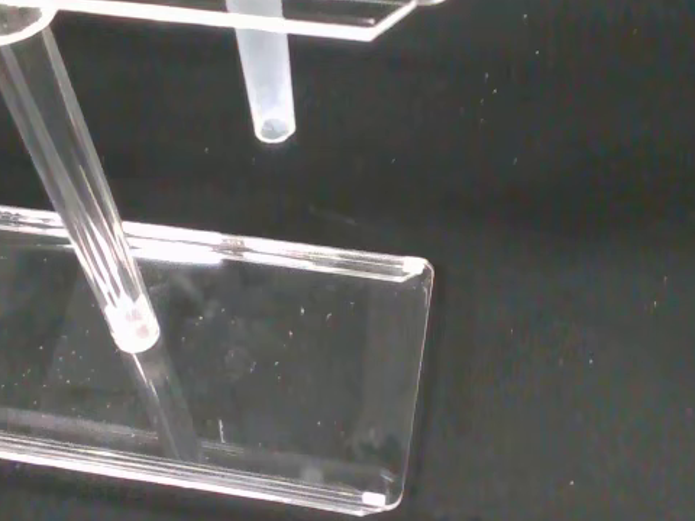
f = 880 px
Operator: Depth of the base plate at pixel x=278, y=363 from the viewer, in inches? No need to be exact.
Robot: I'd say 12 inches.
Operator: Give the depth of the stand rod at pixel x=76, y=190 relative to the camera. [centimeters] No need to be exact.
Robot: I'd estimate 24 centimeters.
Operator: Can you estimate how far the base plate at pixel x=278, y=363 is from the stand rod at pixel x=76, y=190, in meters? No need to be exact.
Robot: I'd say 0.10 meters.
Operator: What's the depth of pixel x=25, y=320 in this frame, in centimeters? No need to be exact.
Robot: About 31 centimeters.
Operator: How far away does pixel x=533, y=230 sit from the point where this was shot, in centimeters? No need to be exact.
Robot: Estimated at 34 centimeters.
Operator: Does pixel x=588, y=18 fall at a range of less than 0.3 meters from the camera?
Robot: No
